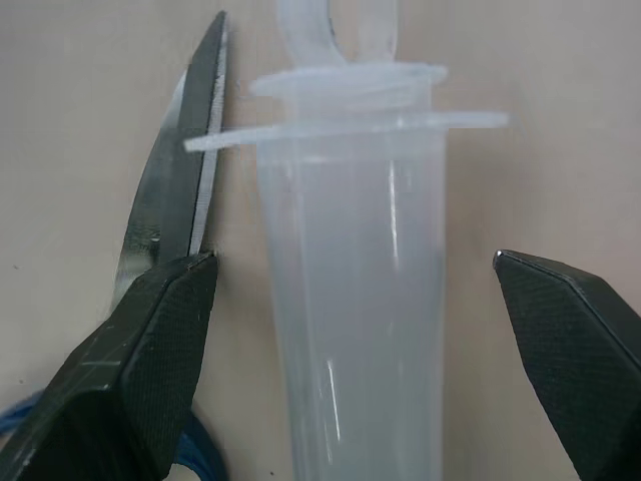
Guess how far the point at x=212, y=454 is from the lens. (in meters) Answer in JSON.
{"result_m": 0.103}
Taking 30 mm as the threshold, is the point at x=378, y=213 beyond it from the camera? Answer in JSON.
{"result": true}
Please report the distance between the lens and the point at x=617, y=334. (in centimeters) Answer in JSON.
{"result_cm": 6.1}
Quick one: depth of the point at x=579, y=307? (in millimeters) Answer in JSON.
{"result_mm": 67}
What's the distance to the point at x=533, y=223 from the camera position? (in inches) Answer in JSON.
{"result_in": 3.8}
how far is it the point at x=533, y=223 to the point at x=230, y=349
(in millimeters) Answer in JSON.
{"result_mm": 81}
